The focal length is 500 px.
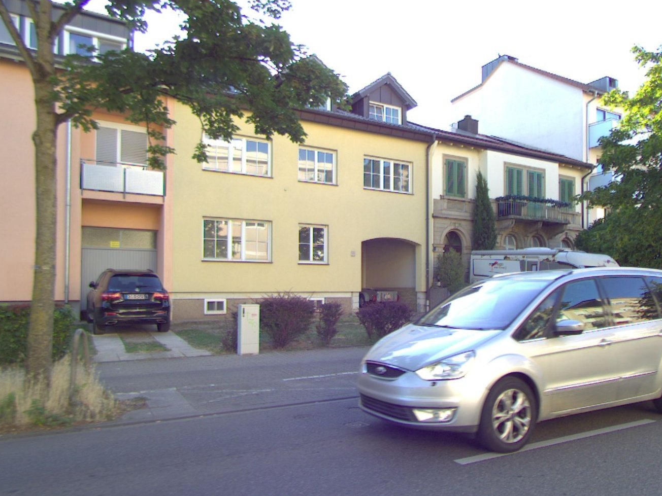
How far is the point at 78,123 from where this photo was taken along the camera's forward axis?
646 cm

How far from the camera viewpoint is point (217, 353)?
33.3 feet

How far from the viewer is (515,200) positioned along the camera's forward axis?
24.2 meters

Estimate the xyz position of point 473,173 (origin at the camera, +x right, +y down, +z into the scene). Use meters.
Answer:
(6.86, -3.43, 23.93)

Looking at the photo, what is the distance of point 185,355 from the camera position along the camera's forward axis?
32.3ft

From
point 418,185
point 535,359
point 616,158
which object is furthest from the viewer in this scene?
point 418,185

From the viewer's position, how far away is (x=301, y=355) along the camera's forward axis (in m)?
10.0

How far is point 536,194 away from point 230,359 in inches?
741

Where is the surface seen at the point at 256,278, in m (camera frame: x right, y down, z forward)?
(-2.75, 1.10, 18.61)

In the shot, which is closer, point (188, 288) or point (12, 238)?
point (12, 238)

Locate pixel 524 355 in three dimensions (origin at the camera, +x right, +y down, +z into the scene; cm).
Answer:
(182, 97, 458)

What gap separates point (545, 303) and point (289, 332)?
7363mm

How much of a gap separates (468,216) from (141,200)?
14429 millimetres

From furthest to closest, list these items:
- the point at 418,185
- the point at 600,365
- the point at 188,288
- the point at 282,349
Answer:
1. the point at 418,185
2. the point at 188,288
3. the point at 282,349
4. the point at 600,365

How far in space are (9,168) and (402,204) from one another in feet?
46.5

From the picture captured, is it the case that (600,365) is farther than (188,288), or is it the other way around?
(188,288)

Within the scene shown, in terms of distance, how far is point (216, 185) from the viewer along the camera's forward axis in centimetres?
1815

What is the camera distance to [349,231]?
20.6m

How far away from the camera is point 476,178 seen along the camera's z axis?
23.3 meters

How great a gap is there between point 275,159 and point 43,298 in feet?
45.3

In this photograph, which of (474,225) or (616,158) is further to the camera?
(474,225)

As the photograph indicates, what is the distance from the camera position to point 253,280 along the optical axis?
1855 cm

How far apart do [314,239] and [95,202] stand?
783cm
